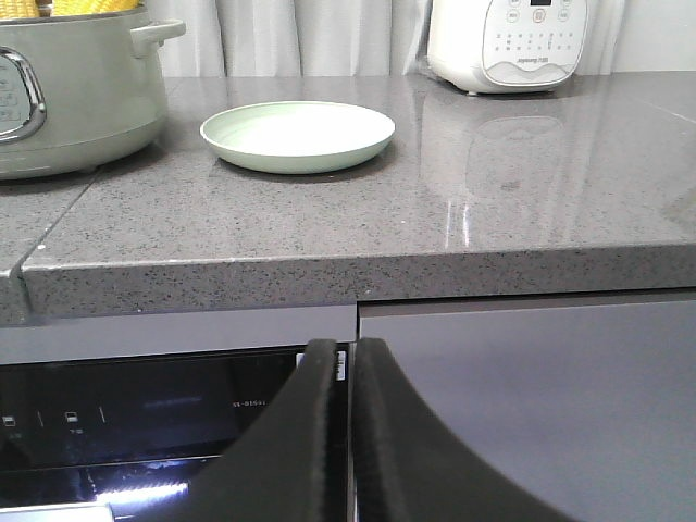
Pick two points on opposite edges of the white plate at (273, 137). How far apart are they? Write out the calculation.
Real span ~ 18.5 cm
Opposite edges: (203, 137), (390, 137)
Span in pixels = 390 - 203 = 187 px
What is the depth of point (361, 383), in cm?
9.7
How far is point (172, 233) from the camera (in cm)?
40.3
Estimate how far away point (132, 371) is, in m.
0.419
